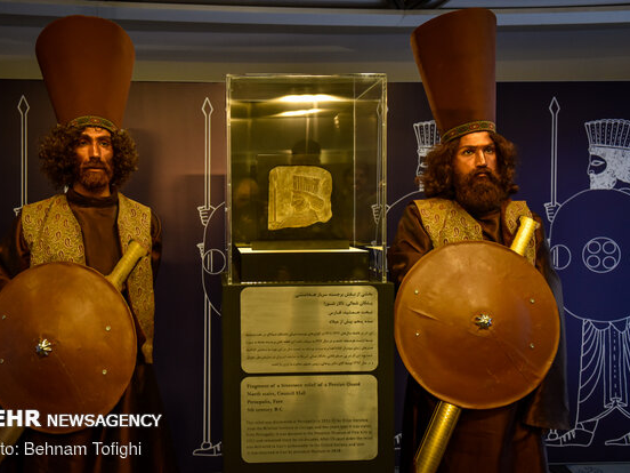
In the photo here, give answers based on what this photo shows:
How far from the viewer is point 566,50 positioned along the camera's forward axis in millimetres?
3027

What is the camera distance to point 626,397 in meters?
2.88

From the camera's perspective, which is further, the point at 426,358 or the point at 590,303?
the point at 590,303

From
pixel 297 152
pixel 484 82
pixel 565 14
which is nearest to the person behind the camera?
pixel 297 152

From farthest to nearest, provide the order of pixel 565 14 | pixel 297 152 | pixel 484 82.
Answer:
pixel 565 14 → pixel 484 82 → pixel 297 152

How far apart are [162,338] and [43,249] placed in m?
0.95

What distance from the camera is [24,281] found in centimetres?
169

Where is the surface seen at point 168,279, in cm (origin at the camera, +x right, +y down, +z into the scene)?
(-73, 21, 274)

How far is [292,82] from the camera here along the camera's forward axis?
158 cm

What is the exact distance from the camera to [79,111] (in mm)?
1958

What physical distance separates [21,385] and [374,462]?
1.09m

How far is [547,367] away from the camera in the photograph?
1.68 metres

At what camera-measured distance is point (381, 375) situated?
1.61 m

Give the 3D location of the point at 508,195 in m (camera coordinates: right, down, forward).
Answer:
(0.73, -0.15, 2.10)

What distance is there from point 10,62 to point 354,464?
8.43ft

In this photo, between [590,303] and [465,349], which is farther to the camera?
[590,303]

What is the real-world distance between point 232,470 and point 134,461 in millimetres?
586

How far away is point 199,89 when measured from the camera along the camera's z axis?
2.73 m

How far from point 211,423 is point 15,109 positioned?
181 centimetres

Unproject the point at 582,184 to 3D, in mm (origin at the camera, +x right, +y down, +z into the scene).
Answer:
(1379, -268, 2879)

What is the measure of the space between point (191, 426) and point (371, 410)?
145 cm

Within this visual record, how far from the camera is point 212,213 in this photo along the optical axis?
2.77 m

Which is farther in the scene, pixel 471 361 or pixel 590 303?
pixel 590 303
